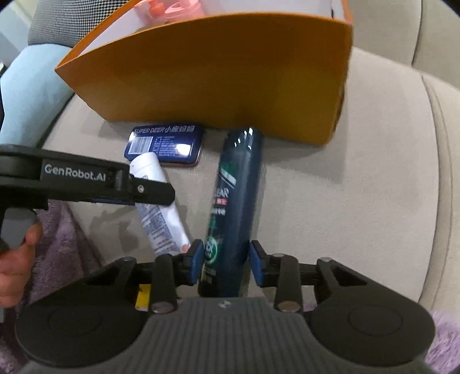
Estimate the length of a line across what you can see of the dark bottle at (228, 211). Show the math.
True span ≈ 2.6 cm
Opposite edges: (212, 209), (253, 216)
Span in the image = √((253 − 212)² + (216 − 209)²) = 42 px
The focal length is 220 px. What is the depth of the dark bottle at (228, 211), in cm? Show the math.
Depth = focal length × true span ÷ span in the image = 220 × 2.6 ÷ 42 = 13.6 cm
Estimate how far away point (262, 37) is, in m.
0.09
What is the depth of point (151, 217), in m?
0.16
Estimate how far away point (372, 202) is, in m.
0.14
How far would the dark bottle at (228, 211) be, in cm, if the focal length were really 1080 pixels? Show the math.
Depth = focal length × true span ÷ span in the image = 1080 × 2.6 ÷ 42 = 66.9 cm
